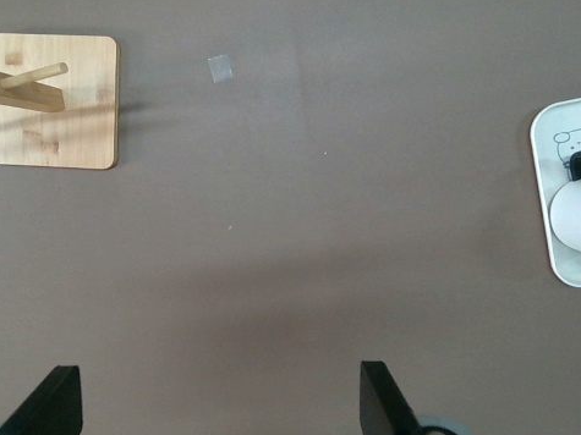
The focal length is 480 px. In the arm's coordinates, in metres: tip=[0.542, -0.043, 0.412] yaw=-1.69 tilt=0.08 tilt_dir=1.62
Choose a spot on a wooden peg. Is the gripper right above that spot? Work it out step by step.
Wooden peg: at (58, 69)
Going straight down, the gripper lands at: (273, 211)
Error right in the image: about -0.181 m
Error up in the image: about 0.153 m
Image right, in the arm's axes = (cos(yaw), sin(yaw)) = (cos(-1.69), sin(-1.69)) = (-0.119, -0.993)
Image up, in the arm's axes = (-sin(yaw), cos(yaw)) = (0.993, -0.119)
Move = error right * image right + error up * image up = -0.181 * (-0.119, -0.993) + 0.153 * (0.993, -0.119) = (0.173, 0.162) m
Target = tip + move = (0.542, -0.043) + (0.173, 0.162) = (0.715, 0.119) m
Distance to move = sqrt(0.173^2 + 0.162^2) = 0.237 m
Lined up (within 0.02 m)? 0.237 >= 0.02, so no
